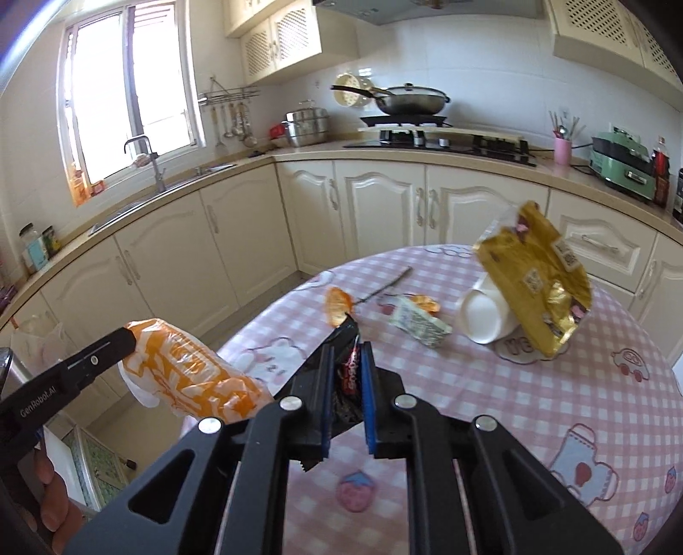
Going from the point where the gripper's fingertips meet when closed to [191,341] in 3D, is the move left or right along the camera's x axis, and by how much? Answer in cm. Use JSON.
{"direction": "left", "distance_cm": 9.7}

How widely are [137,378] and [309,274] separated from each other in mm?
1421

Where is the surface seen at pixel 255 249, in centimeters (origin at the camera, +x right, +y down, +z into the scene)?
(-45.4, -18.8, 129.6)

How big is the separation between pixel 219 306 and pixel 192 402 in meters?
1.227

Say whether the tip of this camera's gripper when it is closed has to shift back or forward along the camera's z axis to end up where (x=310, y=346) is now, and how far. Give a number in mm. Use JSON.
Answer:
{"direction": "forward", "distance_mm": 126}

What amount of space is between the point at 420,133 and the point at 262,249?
0.962 metres

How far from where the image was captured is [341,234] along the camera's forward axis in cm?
118.6

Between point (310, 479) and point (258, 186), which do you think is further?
point (258, 186)

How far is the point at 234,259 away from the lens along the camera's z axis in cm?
121.4

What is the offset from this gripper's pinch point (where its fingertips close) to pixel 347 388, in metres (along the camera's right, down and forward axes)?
(0.000, 0.006, -0.026)

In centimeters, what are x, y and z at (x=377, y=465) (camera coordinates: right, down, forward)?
(2.4, 12.5, 15.2)

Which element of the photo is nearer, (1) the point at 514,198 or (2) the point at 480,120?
(1) the point at 514,198

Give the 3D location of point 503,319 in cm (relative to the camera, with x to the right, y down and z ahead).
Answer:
(13.9, 2.9, 19.8)

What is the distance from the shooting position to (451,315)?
0.869ft

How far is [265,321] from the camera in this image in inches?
11.42

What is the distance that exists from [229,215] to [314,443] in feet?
4.032

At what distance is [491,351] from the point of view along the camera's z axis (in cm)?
21.7

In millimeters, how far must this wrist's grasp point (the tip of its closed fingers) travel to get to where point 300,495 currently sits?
110

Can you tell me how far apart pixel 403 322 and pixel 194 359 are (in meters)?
0.191

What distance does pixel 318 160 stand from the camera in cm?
102.0

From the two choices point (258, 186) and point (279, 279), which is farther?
point (279, 279)

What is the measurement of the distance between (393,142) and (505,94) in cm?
62.8

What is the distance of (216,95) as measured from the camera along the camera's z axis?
1232 mm

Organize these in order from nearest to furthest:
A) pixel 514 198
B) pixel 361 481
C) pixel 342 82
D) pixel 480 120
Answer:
pixel 361 481 → pixel 514 198 → pixel 480 120 → pixel 342 82

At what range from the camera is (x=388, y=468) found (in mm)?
148

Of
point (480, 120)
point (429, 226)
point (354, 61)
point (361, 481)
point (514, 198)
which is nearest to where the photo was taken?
point (361, 481)

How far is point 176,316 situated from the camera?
1.043m
